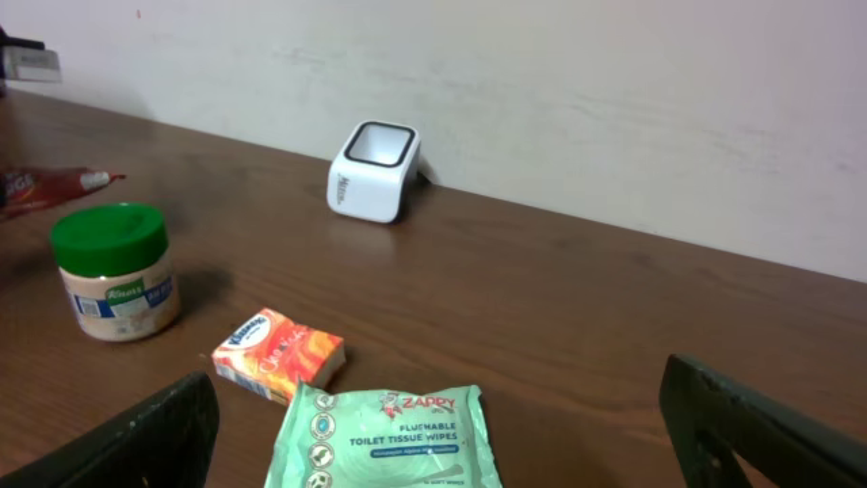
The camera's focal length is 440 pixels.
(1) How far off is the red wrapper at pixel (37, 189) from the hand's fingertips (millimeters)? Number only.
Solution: 393
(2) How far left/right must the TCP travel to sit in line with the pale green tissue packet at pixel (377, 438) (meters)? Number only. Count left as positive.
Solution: 0.029
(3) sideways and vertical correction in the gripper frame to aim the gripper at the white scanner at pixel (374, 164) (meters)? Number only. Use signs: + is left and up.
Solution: 0.066, -0.058
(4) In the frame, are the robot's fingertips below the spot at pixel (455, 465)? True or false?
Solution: False.
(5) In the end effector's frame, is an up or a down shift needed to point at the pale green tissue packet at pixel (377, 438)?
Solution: down
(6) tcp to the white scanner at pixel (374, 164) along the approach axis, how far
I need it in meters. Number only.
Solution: 0.424
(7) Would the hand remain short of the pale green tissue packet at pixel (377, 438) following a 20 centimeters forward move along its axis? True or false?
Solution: False.
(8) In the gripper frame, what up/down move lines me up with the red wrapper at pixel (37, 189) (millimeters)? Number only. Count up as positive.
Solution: -31
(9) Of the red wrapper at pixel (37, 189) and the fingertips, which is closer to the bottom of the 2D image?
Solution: The fingertips.
